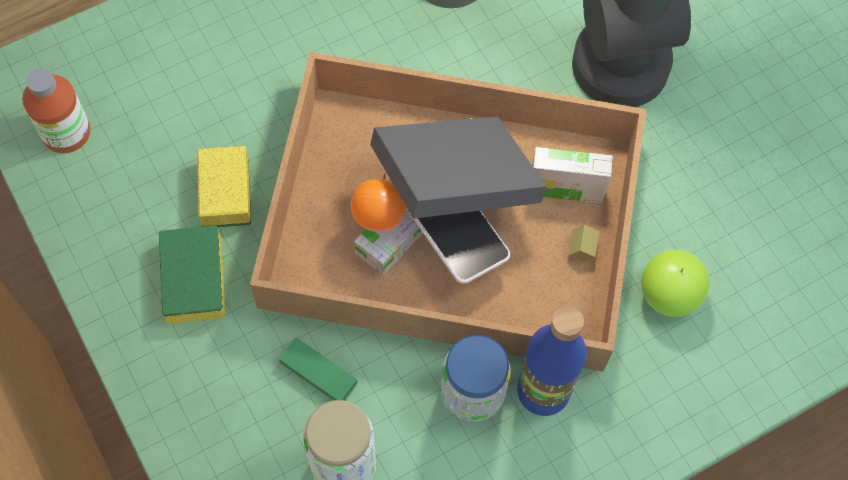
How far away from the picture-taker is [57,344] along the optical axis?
2.430m

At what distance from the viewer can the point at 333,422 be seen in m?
1.281

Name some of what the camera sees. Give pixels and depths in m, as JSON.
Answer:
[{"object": "sponge", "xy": [191, 274], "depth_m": 1.470}, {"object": "jar", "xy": [475, 378], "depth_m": 1.357}]

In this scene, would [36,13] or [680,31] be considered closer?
[680,31]

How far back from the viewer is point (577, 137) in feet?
5.181

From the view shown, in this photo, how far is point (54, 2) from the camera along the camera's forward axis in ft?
6.335

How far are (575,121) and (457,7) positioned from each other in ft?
0.748

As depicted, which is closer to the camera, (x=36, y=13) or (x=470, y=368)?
(x=470, y=368)

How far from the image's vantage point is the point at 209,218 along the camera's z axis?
150.2cm

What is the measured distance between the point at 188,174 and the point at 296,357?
0.272 meters

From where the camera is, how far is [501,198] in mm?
1430

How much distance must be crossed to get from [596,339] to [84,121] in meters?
0.654

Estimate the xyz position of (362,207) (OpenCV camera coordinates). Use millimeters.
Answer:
(-68, -36, 1438)

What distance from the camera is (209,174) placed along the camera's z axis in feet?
4.968

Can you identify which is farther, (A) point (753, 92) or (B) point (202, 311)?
(A) point (753, 92)

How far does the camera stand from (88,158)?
61.46 inches

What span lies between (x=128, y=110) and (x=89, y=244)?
0.180 metres

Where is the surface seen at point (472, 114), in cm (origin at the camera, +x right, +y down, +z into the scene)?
(5.9, -15.3, 158.7)
